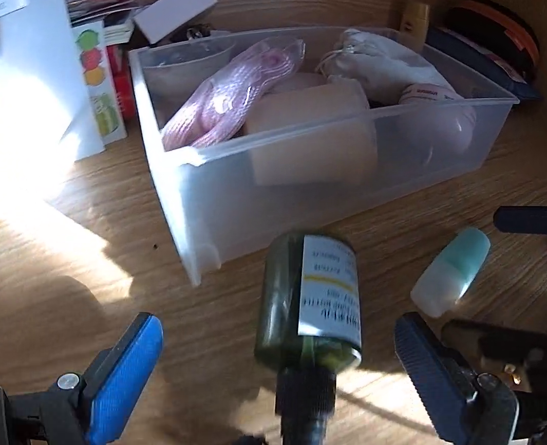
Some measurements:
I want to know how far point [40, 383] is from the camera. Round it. 11 cm
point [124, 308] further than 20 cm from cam no
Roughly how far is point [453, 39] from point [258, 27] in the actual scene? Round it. 26 cm
